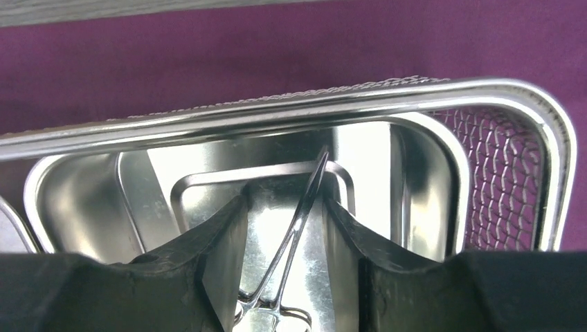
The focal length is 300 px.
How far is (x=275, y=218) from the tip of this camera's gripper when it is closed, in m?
0.011

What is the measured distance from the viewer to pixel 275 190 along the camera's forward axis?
15.1 centimetres

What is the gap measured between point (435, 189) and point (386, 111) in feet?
0.196

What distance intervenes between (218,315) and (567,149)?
101 mm

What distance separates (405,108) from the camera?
74 millimetres

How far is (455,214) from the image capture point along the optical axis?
4.31 inches

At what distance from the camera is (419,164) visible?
12.7 cm

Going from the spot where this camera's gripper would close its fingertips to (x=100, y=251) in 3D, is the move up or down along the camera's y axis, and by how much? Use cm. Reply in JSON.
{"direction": "down", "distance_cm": 1.9}

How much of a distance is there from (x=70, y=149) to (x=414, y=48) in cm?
13.4

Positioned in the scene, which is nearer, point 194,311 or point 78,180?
point 194,311

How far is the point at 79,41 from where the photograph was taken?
135 mm

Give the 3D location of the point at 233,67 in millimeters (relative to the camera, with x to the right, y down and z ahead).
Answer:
(-26, -47, 136)

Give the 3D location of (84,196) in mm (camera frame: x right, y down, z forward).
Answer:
(-87, 11, 126)

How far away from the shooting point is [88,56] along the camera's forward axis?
0.449 ft

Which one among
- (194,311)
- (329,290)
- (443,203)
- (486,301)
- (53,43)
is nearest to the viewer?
(486,301)

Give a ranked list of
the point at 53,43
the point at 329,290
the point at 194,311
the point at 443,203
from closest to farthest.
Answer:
the point at 194,311
the point at 443,203
the point at 53,43
the point at 329,290

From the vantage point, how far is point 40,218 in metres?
0.109

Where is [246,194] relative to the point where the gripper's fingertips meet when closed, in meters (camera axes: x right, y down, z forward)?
(-0.019, -0.006, 0.003)

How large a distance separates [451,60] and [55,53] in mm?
180

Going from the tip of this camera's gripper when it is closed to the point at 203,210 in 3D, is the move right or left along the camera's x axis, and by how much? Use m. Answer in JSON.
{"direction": "left", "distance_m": 0.043}

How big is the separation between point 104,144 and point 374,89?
72mm

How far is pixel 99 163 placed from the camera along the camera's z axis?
13.3 centimetres

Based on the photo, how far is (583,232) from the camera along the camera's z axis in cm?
16.1

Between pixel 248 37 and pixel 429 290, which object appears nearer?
pixel 429 290

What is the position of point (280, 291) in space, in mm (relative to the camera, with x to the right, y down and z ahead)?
(-6, 70, 172)

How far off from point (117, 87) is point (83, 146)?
75mm

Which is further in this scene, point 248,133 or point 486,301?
point 248,133
